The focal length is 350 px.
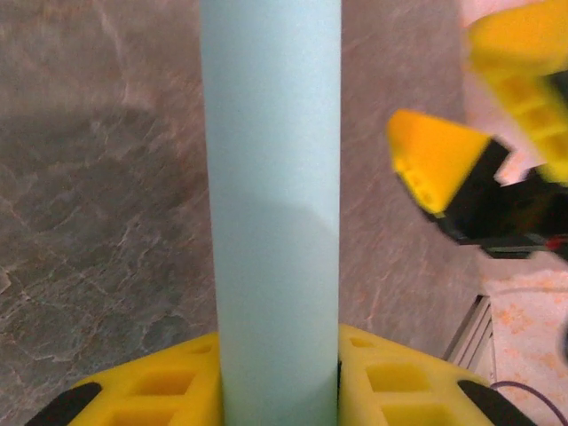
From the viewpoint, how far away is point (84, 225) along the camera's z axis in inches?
5.46

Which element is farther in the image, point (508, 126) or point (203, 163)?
point (508, 126)

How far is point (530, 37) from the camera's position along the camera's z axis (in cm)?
10.8

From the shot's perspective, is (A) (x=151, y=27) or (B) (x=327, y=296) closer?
(B) (x=327, y=296)

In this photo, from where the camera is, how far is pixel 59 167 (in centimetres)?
13.2

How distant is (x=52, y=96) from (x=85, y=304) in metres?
0.082

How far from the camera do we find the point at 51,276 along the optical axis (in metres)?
0.131

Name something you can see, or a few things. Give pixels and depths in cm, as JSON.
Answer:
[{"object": "curled sheet", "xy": [271, 177], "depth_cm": 5.7}]

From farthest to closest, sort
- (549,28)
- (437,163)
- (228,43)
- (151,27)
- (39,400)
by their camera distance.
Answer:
(437,163)
(151,27)
(39,400)
(549,28)
(228,43)

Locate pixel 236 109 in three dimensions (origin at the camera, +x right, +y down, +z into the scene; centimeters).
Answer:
(-0.7, -1.7, 5.7)

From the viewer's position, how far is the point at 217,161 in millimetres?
60

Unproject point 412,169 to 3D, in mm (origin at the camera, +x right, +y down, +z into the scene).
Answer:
(78, -26, 206)

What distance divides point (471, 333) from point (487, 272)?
0.118 metres

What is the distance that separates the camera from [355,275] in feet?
0.951

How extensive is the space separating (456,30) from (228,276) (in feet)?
1.843

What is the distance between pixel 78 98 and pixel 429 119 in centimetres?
18.4

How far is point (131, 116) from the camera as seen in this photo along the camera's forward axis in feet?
0.500

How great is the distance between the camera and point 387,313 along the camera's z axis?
1.094 feet
